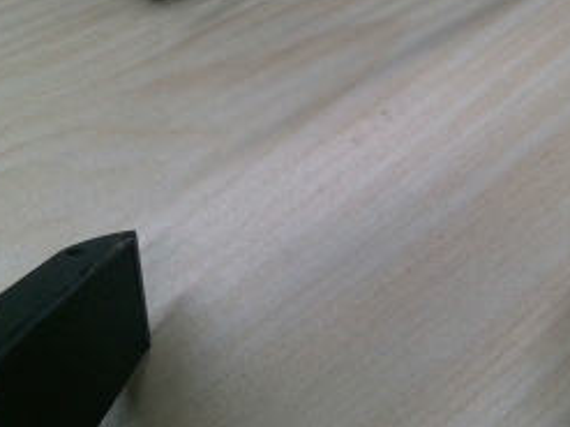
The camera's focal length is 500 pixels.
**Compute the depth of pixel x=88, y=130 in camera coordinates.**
It's 129 millimeters away.

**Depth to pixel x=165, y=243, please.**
Pixel x=165, y=243 sits about 113 millimeters away.

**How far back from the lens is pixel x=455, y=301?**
It's about 101 millimeters away.

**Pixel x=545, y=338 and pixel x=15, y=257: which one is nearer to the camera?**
Pretty sure it's pixel x=545, y=338.

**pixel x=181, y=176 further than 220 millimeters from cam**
Nope.

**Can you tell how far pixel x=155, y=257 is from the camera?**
112 millimeters, roughly.

